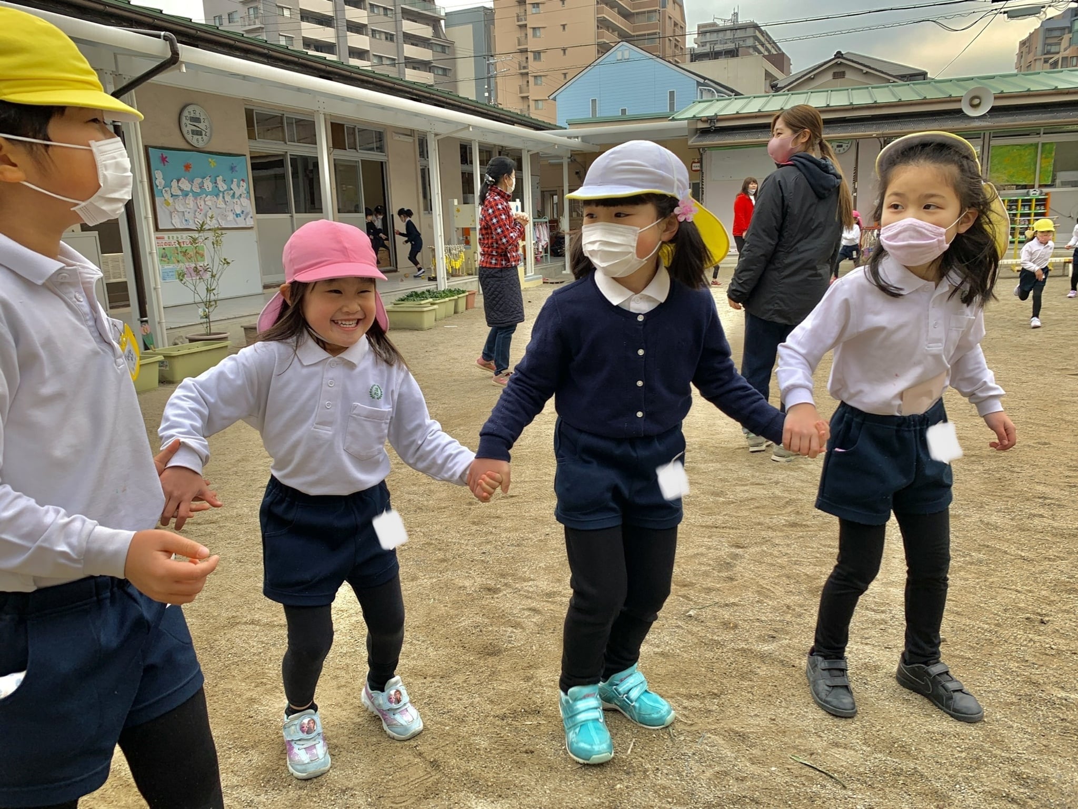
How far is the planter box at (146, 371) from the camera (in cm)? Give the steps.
Edge pixels: (147, 355), (141, 394)
Actual size ≈ 36.7 cm
Size in the image = sqrt((147 - 141)^2 + (394 - 355)^2) = 39 px
Focal length ≈ 760 px
Distance from the camera = focal length * actual size / size in the image = 760 * 36.7 / 39 = 715.2 cm
